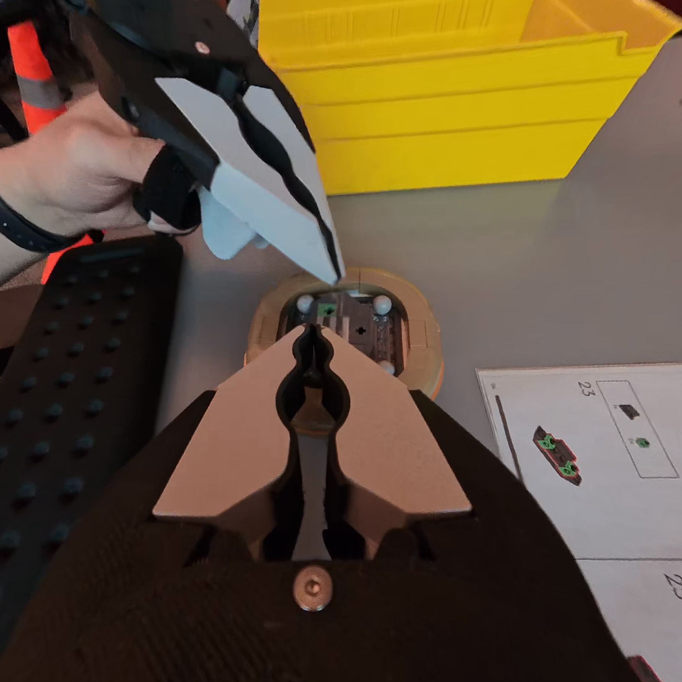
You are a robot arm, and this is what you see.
1. From where this photo was taken, how far away is the lego build at pixel <422, 323>?
About 0.168 m.
2. Work out how far the yellow bin at pixel <459, 108> is from the orange traffic cone at pixel <34, 73>.
Best guess: 1.046 m.
3. How far off is the yellow bin at pixel <459, 108> from whoever took this picture?
Its depth is about 0.256 m.
